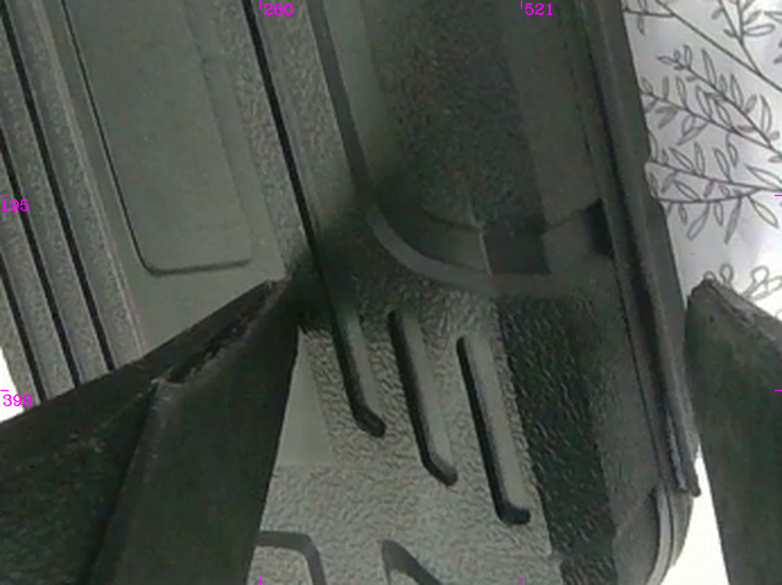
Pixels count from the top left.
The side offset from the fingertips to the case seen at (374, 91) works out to 0.7 inches to the left.
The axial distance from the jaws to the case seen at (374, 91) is 0.6 inches.
